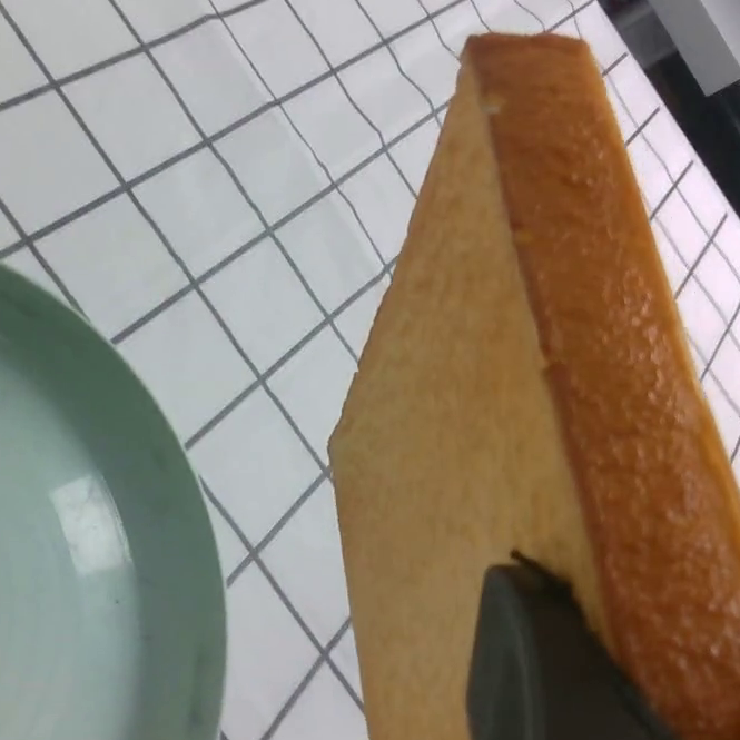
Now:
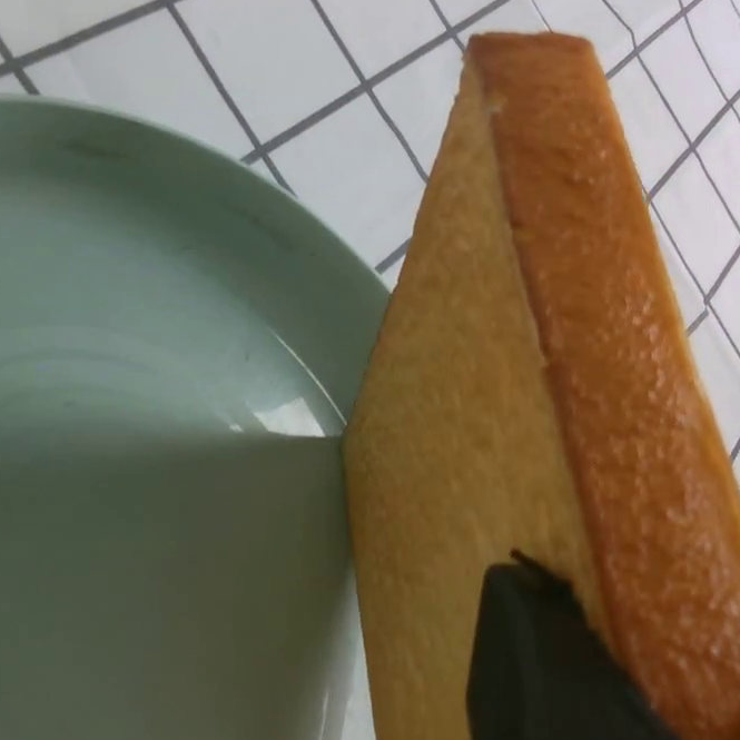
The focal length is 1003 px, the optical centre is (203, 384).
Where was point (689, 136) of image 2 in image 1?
hidden
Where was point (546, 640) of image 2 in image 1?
on the gripper
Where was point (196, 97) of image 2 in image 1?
out of view
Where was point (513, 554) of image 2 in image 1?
on the gripper
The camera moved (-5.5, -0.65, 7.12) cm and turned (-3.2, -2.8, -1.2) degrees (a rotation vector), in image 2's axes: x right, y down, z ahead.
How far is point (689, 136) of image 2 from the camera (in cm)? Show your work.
Same point in image 1: hidden, so can't triangulate
Estimated depth: about 37.5 cm
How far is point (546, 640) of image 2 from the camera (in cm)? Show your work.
Same point in image 1: it moves with the camera, so can't triangulate
Estimated depth: about 8.9 cm
